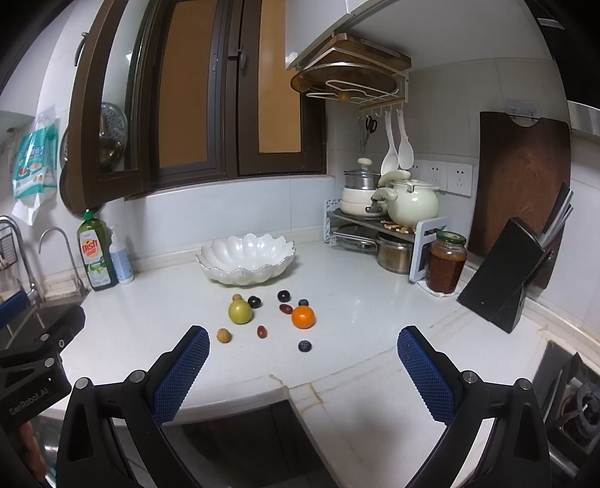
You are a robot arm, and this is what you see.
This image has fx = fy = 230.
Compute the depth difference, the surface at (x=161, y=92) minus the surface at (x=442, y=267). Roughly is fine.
11 cm.

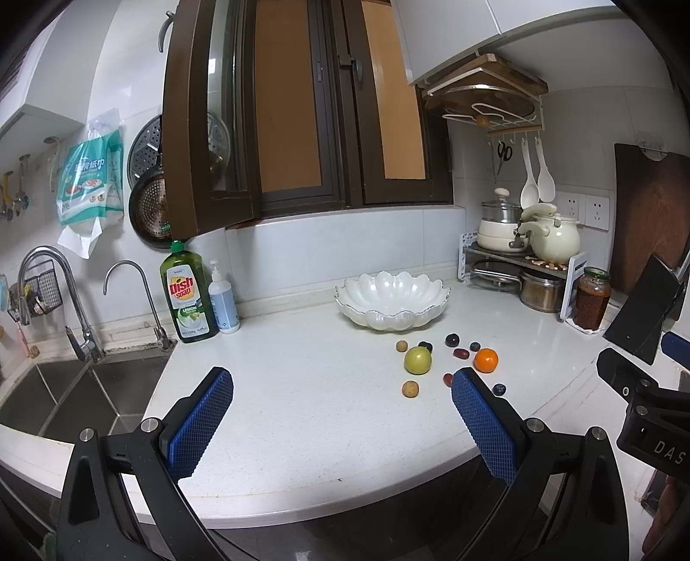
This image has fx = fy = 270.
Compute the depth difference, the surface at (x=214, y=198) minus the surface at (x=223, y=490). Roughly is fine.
20 cm.

